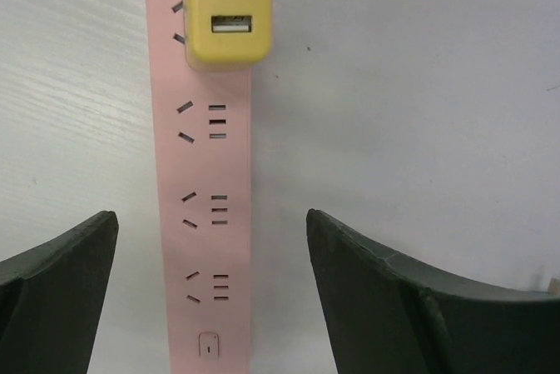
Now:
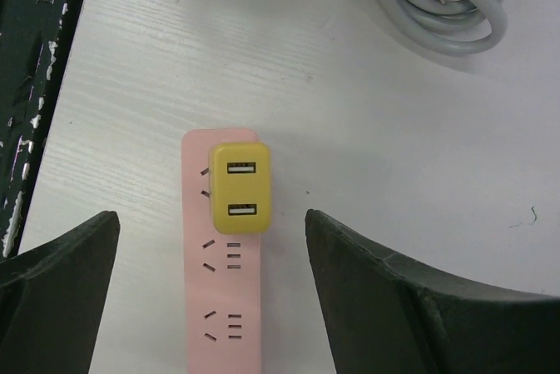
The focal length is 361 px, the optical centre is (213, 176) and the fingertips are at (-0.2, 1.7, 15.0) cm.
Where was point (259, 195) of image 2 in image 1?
[256, 2]
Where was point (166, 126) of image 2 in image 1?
out of view
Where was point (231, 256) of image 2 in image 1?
[214, 122]
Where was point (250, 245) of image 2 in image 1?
[237, 106]
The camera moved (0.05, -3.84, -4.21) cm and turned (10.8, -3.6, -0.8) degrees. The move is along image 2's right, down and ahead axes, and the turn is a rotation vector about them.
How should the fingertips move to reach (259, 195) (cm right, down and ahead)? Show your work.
Match in image 1: (256, 2)
Lens distortion: small
Without the rotation = (256, 2) rotated by (-10.8, 3.6, 0.8) degrees = (277, 79)
Disparity in y = 79 - 195 = -116 px
Pixels from centre = 79 - 176 = -97 px
Depth = (focal length * move down - pixels from centre * move ahead) / disparity = (361 * (-3.84) - (-97) * (-4.21)) / (-116) = (-1386.24 - 408.37) / (-116) = -1794.61 / (-116) = 15.5 cm
Right of the camera = (x - centre x) * depth / focal length = (259 - 213) * 15.5 / 361 = 2.0 cm
Down from the camera = (y - centre y) * depth / focal length = (195 - 176) * 15.5 / 361 = 0.8 cm
Offset = (right, down, depth) - fingertips = (2.0, 0.8, 15.5) - (-0.2, 1.7, 15.0) = (2.2, -0.9, 0.5) cm
Between the fingers? maybe
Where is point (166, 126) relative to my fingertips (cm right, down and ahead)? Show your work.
Match in image 1: out of view, so can't triangulate
Depth: about 22.9 cm
Right of the camera = (x - centre x) * depth / focal length = (166 - 213) * 22.9 / 361 = -3.0 cm
Down from the camera = (y - centre y) * depth / focal length = (126 - 176) * 22.9 / 361 = -3.2 cm
Offset = (right, down, depth) - fingertips = (-3.0, -3.2, 22.9) - (-0.2, 1.7, 15.0) = (-2.8, -4.9, 7.9) cm
Between the fingers? no
